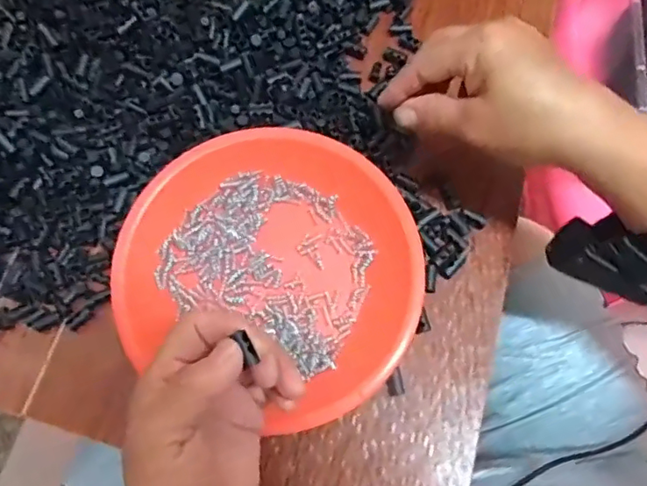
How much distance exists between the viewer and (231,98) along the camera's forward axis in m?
0.408

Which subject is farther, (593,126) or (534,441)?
(534,441)

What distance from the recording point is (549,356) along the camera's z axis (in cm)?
43.6

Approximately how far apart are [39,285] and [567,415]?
0.399 metres

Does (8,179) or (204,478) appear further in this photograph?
(8,179)

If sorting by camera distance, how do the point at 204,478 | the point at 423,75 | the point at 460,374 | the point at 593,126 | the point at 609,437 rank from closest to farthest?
the point at 204,478 → the point at 593,126 → the point at 423,75 → the point at 460,374 → the point at 609,437

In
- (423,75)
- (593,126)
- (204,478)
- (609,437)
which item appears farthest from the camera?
(609,437)

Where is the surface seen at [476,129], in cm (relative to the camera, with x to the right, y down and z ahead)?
(8.6, -6.4, 30.9)

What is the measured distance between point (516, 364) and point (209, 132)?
0.304m

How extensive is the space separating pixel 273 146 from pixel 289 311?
11.6cm

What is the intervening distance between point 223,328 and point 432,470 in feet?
0.543

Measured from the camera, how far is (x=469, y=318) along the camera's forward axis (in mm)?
371

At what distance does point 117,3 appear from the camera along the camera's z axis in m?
0.423

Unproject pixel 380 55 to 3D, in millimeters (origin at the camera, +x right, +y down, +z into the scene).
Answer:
(46, -150, 440)

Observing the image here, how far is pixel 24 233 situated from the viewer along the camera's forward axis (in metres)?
0.389

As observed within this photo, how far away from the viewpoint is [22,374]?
37.2cm

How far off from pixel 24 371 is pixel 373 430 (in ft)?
0.784

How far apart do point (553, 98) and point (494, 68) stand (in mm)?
34

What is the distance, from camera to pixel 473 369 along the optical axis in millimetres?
361

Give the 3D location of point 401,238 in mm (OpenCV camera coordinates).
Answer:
(52, -3, 362)

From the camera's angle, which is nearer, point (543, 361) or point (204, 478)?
point (204, 478)

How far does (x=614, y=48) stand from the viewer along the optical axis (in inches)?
26.78

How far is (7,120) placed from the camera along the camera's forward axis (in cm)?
38.3
